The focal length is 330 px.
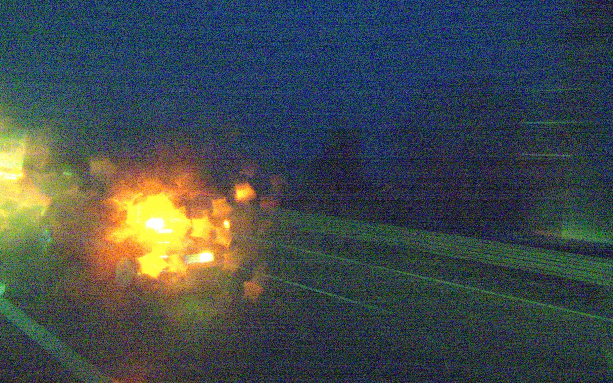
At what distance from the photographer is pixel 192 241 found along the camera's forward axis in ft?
12.2

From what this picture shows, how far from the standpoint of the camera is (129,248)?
4.24 meters

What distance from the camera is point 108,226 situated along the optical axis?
15.2 feet

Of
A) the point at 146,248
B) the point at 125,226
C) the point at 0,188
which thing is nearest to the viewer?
the point at 146,248

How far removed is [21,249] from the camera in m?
6.12

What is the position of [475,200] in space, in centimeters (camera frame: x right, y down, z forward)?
(1347, 71, 2574)

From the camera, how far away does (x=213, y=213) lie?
381cm

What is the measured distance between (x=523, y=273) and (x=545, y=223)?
2034 millimetres

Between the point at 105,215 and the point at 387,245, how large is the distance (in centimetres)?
986

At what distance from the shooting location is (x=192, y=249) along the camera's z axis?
12.1 ft

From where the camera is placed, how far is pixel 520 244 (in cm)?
1124

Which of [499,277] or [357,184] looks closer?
[499,277]

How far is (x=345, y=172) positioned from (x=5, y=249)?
23536 mm

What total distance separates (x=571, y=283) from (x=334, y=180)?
18.5 meters

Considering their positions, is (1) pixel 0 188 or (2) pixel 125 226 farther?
(1) pixel 0 188

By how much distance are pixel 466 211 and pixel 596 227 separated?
15.6 metres

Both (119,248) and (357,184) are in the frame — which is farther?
(357,184)

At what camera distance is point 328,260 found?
948 cm

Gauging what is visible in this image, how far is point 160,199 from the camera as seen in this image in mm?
4191

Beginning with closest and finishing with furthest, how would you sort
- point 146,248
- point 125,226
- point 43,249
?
point 146,248, point 125,226, point 43,249

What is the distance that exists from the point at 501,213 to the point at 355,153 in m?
13.6

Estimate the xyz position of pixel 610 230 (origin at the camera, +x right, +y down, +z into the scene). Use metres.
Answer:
(9.76, 1.20, 10.30)

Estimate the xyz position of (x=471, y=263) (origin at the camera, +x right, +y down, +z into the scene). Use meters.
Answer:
(5.88, 2.44, 11.45)
